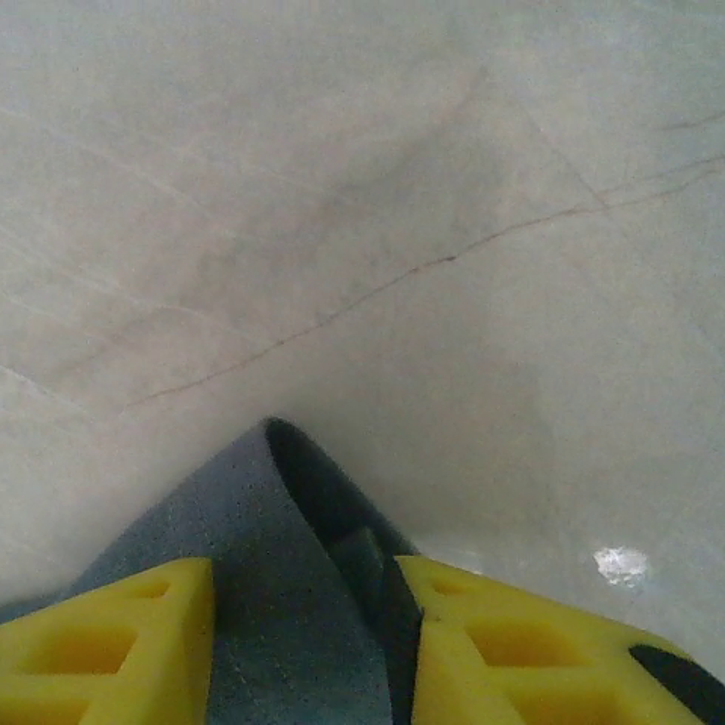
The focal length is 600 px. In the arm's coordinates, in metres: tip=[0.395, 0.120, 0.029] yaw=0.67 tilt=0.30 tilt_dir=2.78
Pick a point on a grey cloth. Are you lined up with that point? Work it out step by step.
Grey cloth: pixel (298, 657)
Spot straight below the gripper: (298, 588)
Error right in the picture ~ 0.000 m
Error up in the picture ~ -0.011 m
Picture right, in the arm's axes = (cos(yaw), sin(yaw)) = (cos(0.67), sin(0.67)) = (0.784, 0.621)
Picture up, in the arm's axes = (-sin(yaw), cos(yaw)) = (-0.621, 0.784)
Move = error right * picture right + error up * picture up = 0.000 * (0.784, 0.621) + (-0.011) * (-0.621, 0.784) = (0.007, -0.009) m
New position = tip + move = (0.395, 0.120) + (0.007, -0.009) = (0.402, 0.111) m
Distance to move = sqrt(0.007**2 + (-0.009)**2) = 0.011 m
Lined up (within 0.02 m)? 0.011 < 0.02, so yes
